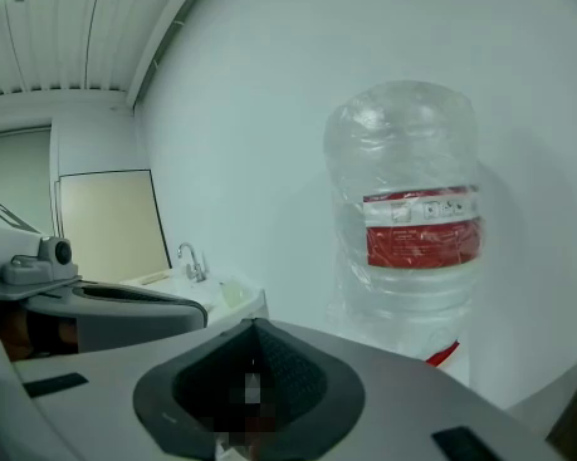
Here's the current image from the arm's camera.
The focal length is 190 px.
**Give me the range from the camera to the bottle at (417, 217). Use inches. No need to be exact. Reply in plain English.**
The bottle at (417, 217) sits 9 in from the camera.

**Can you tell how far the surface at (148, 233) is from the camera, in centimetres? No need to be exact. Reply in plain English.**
Looking through the camera, the surface at (148, 233) is about 147 cm away.

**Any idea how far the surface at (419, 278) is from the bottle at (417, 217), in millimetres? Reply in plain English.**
The bottle at (417, 217) lies at a distance from the surface at (419, 278) of about 77 mm.

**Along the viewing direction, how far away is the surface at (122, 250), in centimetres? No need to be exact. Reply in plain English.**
The surface at (122, 250) lies at roughly 126 cm from the camera.

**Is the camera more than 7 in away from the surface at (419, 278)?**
yes

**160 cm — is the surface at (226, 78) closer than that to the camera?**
yes

